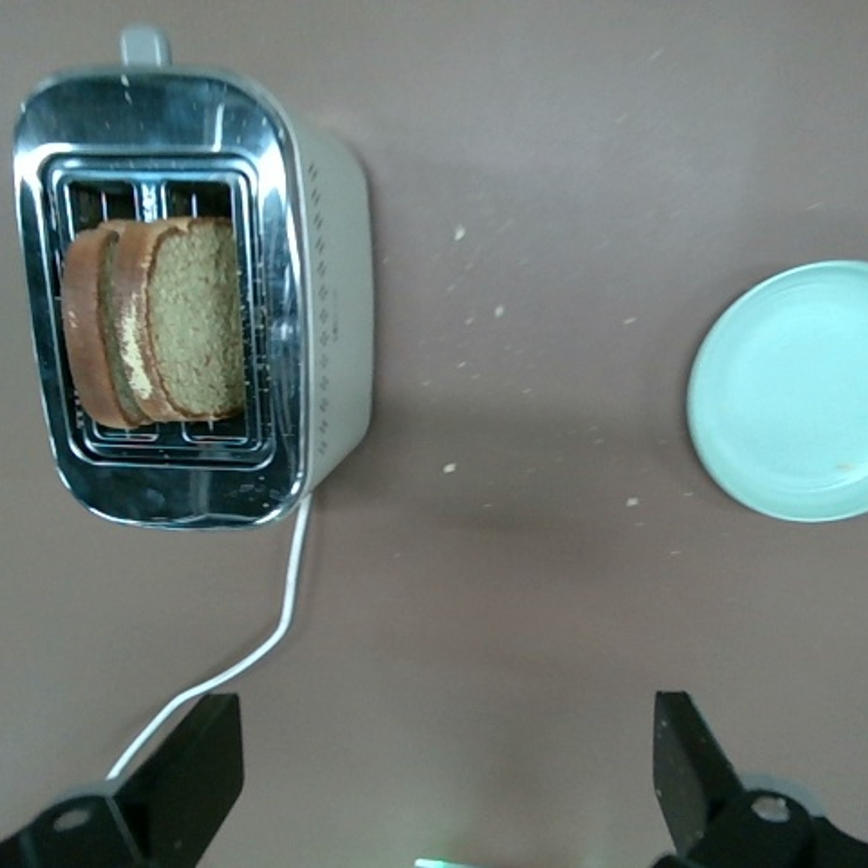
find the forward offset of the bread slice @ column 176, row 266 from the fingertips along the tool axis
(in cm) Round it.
19 cm
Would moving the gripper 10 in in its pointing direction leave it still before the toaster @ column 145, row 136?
No
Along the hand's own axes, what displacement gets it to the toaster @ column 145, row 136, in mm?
Left by 167 mm, then up by 200 mm, then forward by 206 mm
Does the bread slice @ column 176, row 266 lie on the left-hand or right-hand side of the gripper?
Left
